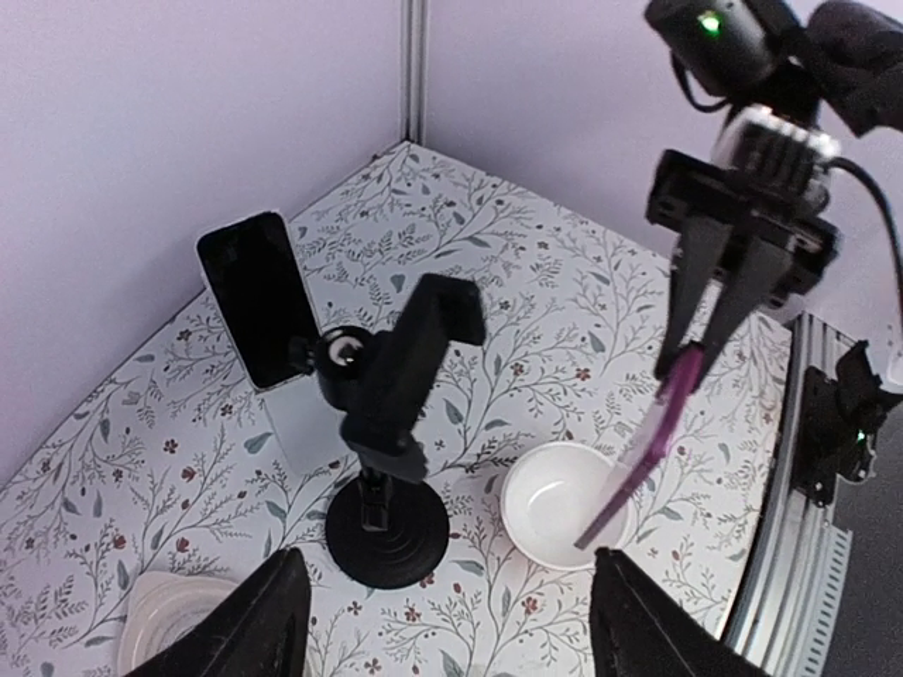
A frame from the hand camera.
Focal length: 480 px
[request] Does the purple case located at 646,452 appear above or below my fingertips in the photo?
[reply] The purple case located at 646,452 appears above the fingertips in the photo.
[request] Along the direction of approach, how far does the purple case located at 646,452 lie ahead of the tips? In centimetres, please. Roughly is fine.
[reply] I'd say 8 centimetres.
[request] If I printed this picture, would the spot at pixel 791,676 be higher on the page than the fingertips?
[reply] No.
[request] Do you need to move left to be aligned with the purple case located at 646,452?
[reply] no
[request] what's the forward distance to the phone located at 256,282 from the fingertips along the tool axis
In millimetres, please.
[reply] 269 millimetres forward.
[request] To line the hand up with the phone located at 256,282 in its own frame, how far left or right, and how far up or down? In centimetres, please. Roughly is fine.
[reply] Aligning the claw with the phone located at 256,282 in the gripper's frame takes 15 centimetres left and 3 centimetres down.
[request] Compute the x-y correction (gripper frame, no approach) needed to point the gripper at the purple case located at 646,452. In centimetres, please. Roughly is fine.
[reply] Move the gripper 8 centimetres right and 3 centimetres down.
